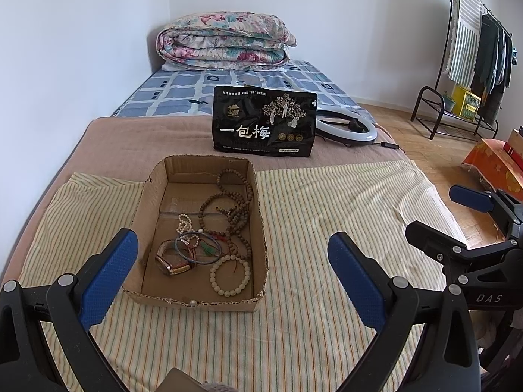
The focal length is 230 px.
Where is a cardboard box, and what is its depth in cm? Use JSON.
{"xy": [178, 184], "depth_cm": 43.5}
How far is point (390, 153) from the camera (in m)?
0.56
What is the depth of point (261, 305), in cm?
26.3
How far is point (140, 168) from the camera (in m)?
0.48
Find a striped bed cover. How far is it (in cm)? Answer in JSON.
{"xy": [288, 353], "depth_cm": 20.9}
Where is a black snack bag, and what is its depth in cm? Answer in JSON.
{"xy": [253, 120], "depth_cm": 50.6}
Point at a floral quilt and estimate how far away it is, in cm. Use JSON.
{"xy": [222, 40], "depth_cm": 107.0}
